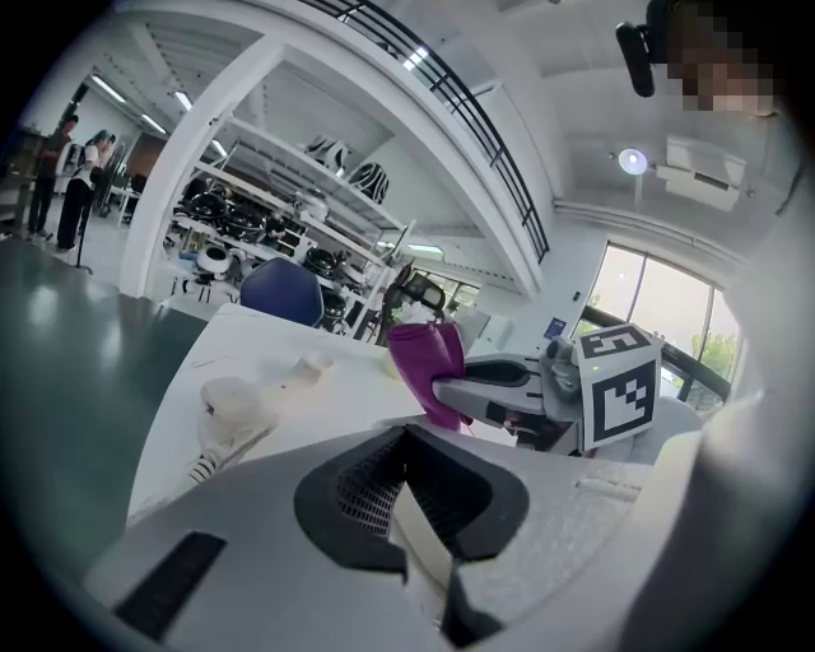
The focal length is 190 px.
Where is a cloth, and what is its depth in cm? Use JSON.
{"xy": [425, 352], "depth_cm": 18.2}
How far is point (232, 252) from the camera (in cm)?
161.4
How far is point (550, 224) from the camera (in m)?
3.480
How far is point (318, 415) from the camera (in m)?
0.230
